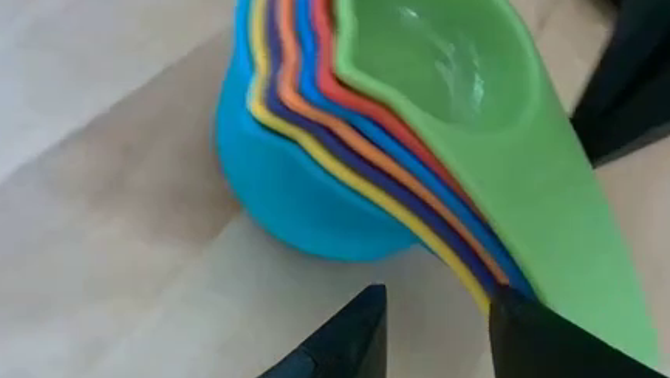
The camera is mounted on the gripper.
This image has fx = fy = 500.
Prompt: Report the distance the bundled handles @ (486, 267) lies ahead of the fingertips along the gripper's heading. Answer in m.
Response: 0.007

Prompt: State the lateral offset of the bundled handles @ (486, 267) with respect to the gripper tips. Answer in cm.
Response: right by 1.2

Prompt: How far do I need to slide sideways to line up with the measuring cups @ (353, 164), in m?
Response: left by 0.018

